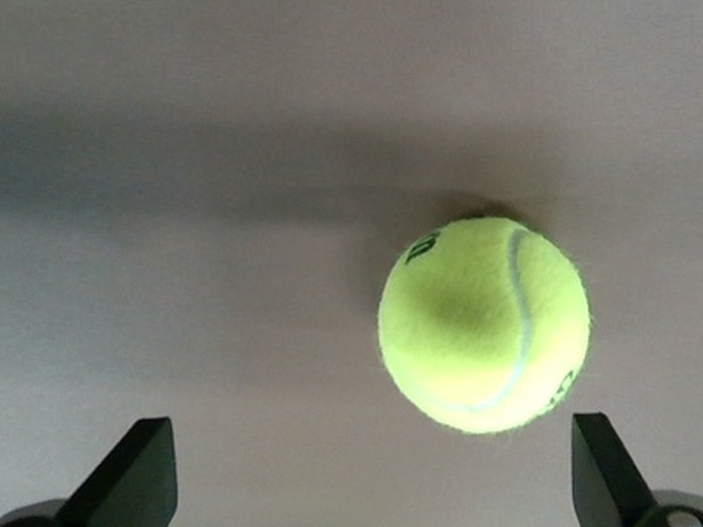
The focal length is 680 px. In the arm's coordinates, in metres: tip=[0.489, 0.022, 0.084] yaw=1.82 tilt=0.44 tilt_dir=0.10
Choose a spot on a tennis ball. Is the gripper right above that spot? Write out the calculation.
Tennis ball: pixel (484, 324)
Going straight down, the gripper lands at: (390, 303)
Gap right in the picture ≈ 0.027 m
Gap up in the picture ≈ 0.005 m, after correcting for the viewing angle (in raw pixels, the point is below the landing spot)
Picture right, in the arm's axes = (cos(yaw), sin(yaw)) = (cos(1.82), sin(1.82)) = (-0.247, 0.969)
Picture up, in the arm's axes = (-sin(yaw), cos(yaw)) = (-0.969, -0.247)
Move = gap right × picture right + gap up × picture up = 0.027 × (-0.247, 0.969) + 0.005 × (-0.969, -0.247) = (-0.012, 0.025) m
Target = tip + move = (0.489, 0.022) + (-0.012, 0.025) = (0.477, 0.047) m
Distance to move = √((-0.012)² + 0.025²) = 0.028 m
Lined up (within 0.02 m)? 0.028 ≥ 0.02, so no
